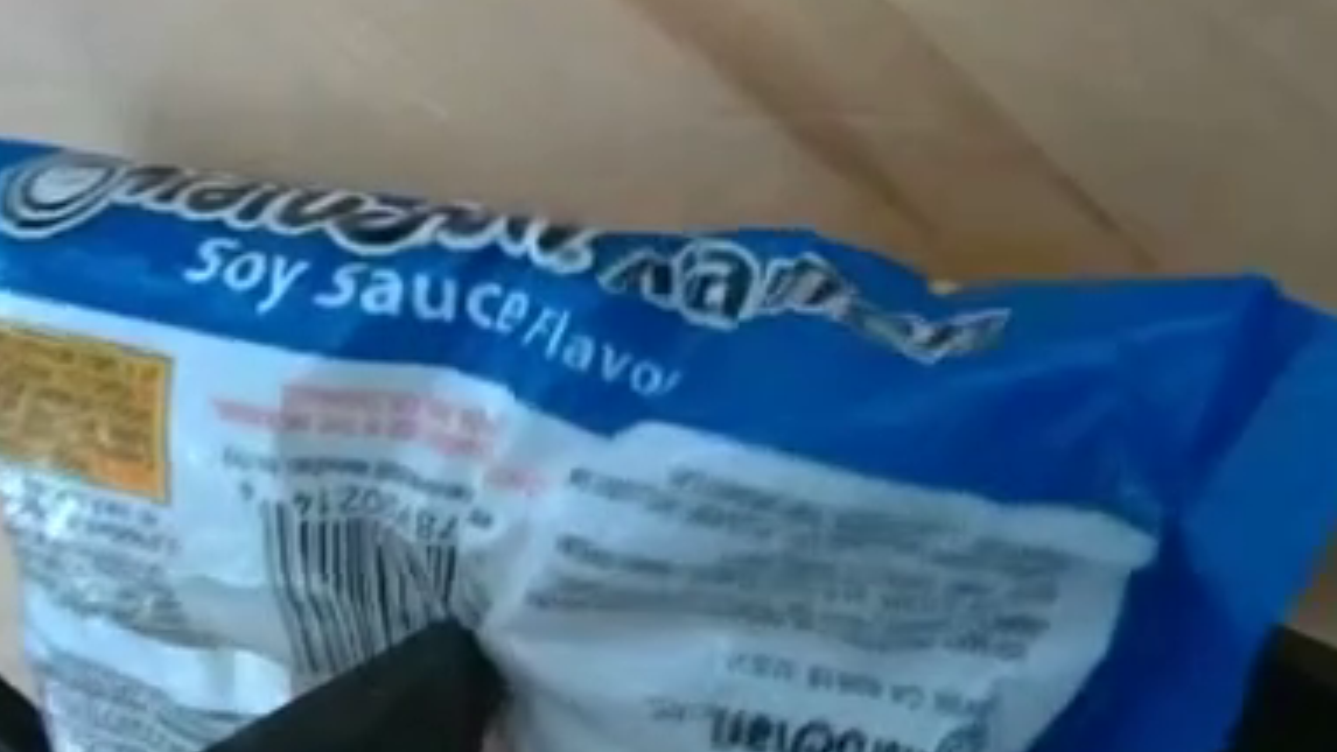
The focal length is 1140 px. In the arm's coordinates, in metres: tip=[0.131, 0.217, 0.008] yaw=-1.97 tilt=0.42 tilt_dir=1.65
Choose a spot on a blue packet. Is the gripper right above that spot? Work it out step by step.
Blue packet: pixel (673, 617)
Going straight down, the gripper lands at: (852, 668)
Gap right in the picture ≈ -0.010 m
Gap up in the picture ≈ 0.018 m
Picture right, in the arm's axes = (cos(yaw), sin(yaw)) = (cos(-1.97), sin(-1.97)) = (-0.389, -0.921)
Picture up, in the arm's axes = (-sin(yaw), cos(yaw)) = (0.921, -0.389)
Move = gap right × picture right + gap up × picture up = -0.010 × (-0.389, -0.921) + 0.018 × (0.921, -0.389) = (0.020, 0.002) m
Goal = tip + move = (0.131, 0.217) + (0.020, 0.002) = (0.151, 0.219) m
Length of the move = √(0.020² + 0.002²) = 0.02010 m
Lined up (within 0.02 m)? 0.02010 ≥ 0.02, so no
